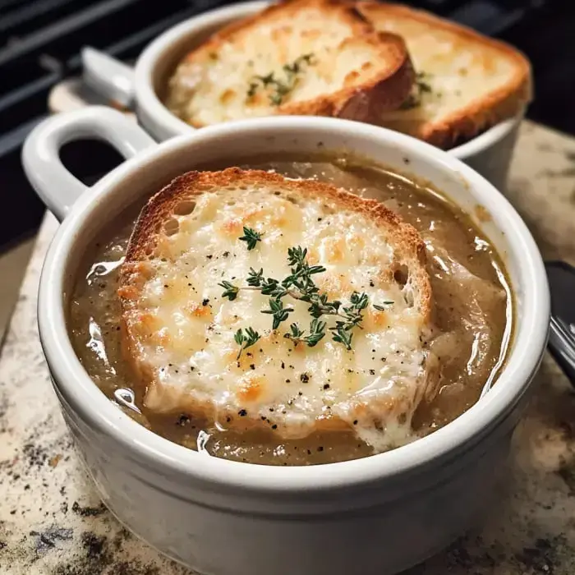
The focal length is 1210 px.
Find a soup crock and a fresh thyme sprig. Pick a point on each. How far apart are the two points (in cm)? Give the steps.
Soup crock: at (278, 497), depth ≈ 26.2 cm
Fresh thyme sprig: at (301, 293), depth ≈ 30.4 cm
Offset in the image plane ≈ 4.4 cm
Depth offset = 30.4 - 26.2 = 4.2 cm
Distance = sqrt(offset in the image plane^2 + depth offset^2) = sqrt(4.4^2 + 4.2^2) = 6.1 cm
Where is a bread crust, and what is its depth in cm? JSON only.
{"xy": [259, 177], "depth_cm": 34.2}
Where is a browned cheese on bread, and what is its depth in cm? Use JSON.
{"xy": [276, 365], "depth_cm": 29.3}
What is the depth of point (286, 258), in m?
0.315
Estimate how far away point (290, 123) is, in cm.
35.6
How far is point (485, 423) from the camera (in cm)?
27.4
